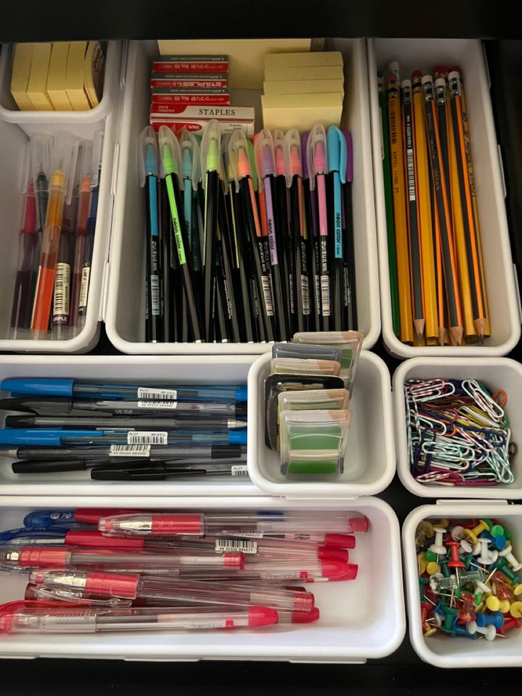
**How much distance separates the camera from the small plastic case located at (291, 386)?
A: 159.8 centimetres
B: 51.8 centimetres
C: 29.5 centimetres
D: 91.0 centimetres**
B

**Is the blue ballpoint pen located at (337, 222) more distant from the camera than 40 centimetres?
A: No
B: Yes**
B

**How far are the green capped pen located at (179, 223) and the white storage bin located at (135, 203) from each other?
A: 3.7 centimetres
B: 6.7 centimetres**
A

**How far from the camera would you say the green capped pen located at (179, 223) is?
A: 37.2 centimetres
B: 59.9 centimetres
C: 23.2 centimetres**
B

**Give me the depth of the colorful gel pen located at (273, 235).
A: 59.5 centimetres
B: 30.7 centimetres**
A

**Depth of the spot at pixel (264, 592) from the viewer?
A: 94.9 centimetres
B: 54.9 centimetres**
B

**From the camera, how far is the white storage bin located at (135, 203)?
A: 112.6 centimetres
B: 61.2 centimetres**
B

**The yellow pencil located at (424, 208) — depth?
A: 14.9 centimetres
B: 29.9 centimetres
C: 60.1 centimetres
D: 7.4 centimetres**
C

